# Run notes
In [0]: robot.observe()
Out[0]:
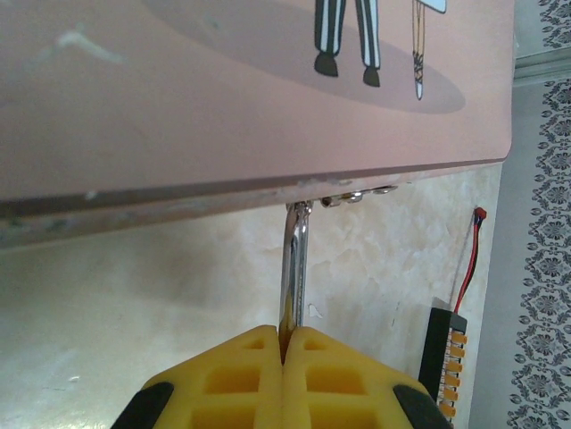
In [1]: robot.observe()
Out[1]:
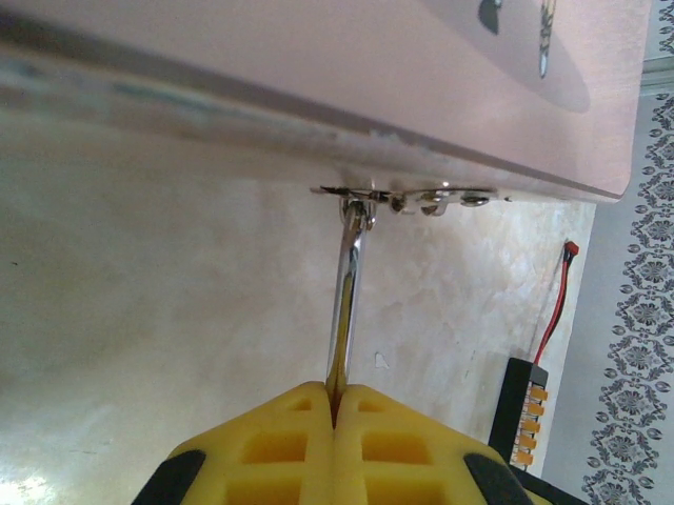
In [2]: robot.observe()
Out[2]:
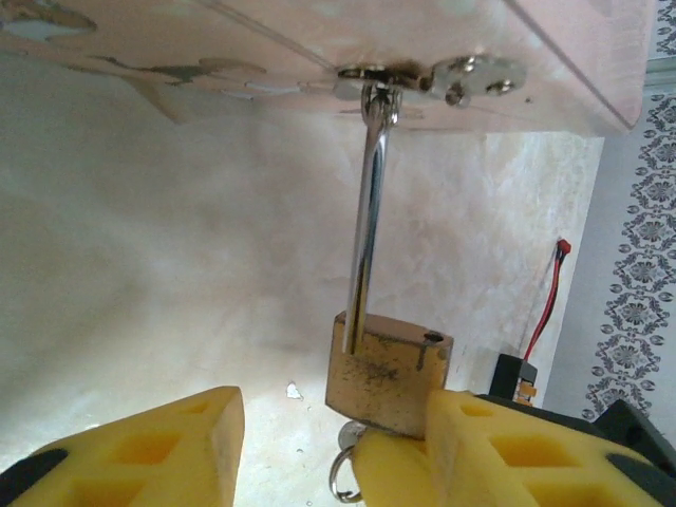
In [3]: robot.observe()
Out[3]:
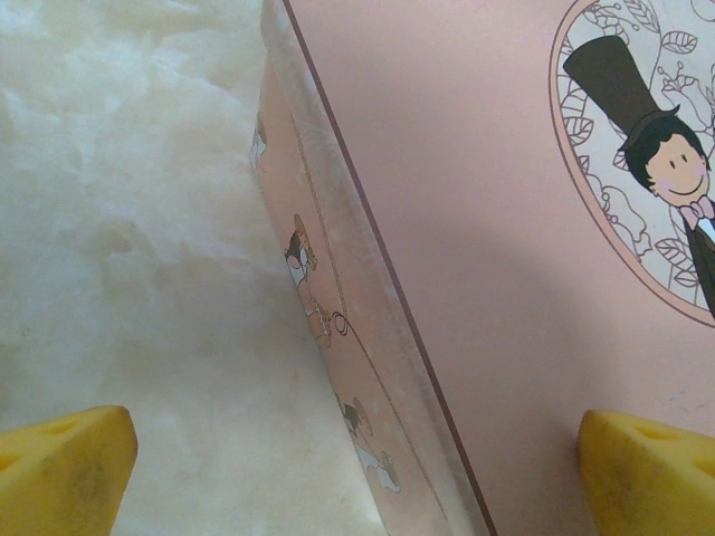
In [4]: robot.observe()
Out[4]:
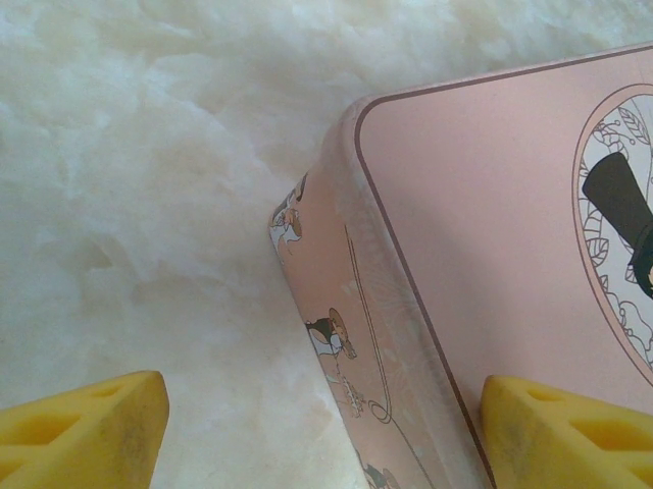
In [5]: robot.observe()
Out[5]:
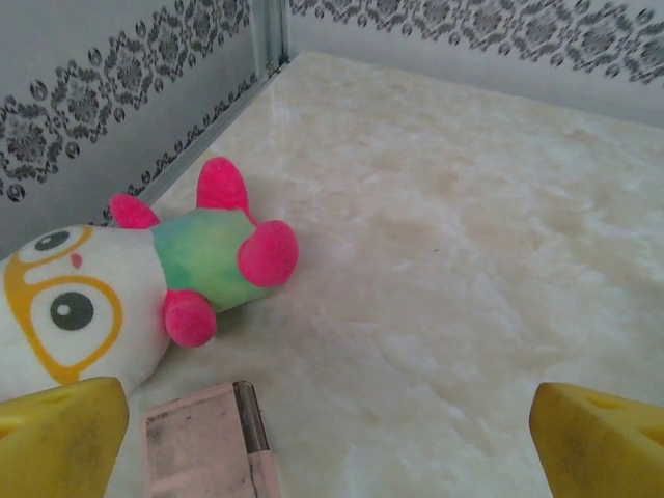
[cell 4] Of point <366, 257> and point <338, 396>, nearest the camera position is point <366, 257>.
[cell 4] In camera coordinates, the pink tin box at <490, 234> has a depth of 0.11 m.
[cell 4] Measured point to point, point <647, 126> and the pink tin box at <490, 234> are 0.09 m apart.
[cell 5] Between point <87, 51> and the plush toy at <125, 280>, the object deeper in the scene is point <87, 51>.
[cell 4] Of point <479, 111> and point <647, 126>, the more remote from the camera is point <647, 126>.
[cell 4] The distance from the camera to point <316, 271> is 0.14 m.
